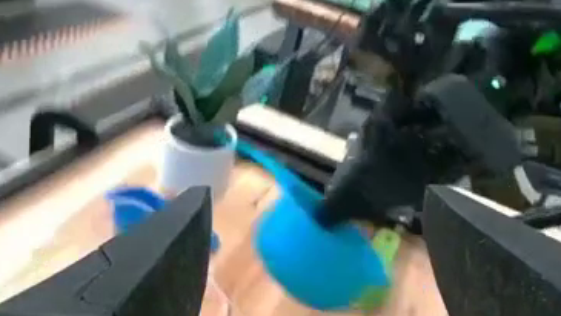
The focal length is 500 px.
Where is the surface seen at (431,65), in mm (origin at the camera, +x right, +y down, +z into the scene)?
(93, -57, 303)

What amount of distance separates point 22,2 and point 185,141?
10.954 ft

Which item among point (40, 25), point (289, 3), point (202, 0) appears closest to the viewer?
point (289, 3)

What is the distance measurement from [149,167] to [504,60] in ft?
1.692

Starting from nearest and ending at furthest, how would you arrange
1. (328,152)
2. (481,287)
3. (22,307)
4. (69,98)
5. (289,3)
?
(22,307) < (481,287) < (328,152) < (289,3) < (69,98)

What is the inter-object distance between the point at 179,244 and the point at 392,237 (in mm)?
632

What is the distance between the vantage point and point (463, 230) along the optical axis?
90mm

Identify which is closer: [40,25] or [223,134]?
[223,134]

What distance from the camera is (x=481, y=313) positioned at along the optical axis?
0.279ft

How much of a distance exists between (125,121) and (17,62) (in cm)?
226.9

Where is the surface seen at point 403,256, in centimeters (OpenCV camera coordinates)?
(16.5, 13.2, 67.8)

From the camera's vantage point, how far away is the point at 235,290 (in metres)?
0.555

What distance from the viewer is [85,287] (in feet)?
0.207

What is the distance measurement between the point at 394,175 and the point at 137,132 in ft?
1.799

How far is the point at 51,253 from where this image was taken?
0.531 m

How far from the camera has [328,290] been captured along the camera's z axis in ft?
0.911

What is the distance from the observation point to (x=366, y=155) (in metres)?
0.318

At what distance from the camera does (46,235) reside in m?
0.552

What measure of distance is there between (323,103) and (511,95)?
98.76 inches

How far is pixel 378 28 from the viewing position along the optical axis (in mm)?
304

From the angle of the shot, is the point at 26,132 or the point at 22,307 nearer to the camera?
the point at 22,307

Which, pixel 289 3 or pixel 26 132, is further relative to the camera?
pixel 26 132

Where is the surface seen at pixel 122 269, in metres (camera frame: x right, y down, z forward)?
(-0.021, 0.015, 0.068)
